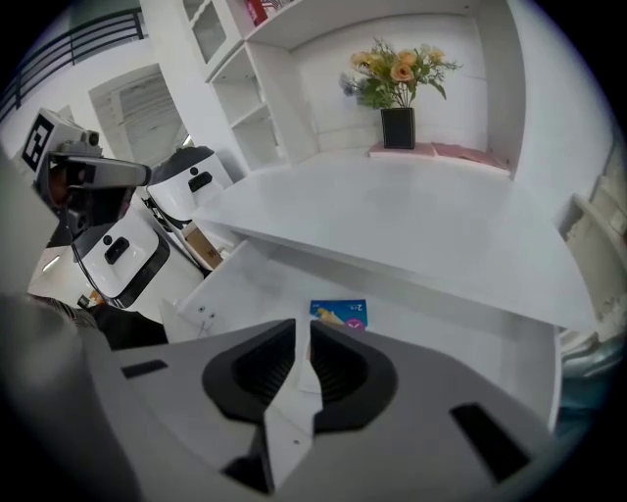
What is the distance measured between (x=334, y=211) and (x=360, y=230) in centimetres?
6.2

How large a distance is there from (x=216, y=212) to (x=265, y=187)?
16.7 cm

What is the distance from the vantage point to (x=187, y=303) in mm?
223

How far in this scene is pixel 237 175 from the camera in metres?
1.14

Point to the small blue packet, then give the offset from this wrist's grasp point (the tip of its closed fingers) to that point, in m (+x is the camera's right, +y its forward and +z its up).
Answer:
[339, 314], offset (0.057, 0.106, -0.043)

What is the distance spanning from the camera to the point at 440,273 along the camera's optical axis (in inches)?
4.23

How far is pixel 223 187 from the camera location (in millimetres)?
922

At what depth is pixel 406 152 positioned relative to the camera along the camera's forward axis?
1.035ft

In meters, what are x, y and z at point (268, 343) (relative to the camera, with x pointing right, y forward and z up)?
(-0.022, 0.076, -0.053)

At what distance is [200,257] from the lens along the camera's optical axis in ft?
2.26

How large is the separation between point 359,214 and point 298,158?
48.1cm

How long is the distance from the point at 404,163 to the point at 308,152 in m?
0.42

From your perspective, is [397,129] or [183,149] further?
[183,149]

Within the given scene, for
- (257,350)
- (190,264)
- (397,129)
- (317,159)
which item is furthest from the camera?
(190,264)

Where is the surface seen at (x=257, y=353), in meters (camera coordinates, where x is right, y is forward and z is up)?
(-0.025, 0.064, -0.051)

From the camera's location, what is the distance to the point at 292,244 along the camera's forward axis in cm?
20.0

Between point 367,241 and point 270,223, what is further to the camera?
point 270,223

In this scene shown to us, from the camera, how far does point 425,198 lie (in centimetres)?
18.5
